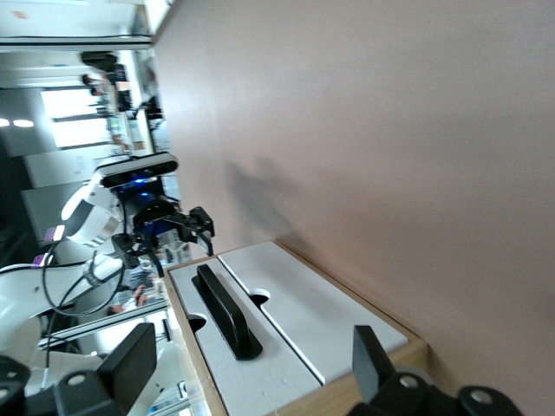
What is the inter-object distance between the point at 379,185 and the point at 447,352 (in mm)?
167

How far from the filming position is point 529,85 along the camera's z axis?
0.654 feet

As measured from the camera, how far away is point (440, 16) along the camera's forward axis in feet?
0.784

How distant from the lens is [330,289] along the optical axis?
428mm

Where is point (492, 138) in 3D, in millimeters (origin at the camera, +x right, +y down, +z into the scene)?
(144, -48, 226)

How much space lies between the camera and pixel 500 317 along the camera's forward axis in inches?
9.83

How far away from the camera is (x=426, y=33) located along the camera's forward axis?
9.94 inches

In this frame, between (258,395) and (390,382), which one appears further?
(258,395)

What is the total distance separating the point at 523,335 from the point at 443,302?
0.066 metres

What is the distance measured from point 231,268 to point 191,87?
0.621 meters

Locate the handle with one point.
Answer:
(224, 311)

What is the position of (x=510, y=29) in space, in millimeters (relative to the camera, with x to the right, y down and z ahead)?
(140, -109, 202)

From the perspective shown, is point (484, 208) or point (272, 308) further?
point (272, 308)

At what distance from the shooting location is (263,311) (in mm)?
400

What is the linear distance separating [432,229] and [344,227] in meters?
0.130

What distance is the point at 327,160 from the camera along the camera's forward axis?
409 mm

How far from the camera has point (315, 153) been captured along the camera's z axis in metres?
0.430

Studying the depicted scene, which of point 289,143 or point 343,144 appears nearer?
point 343,144
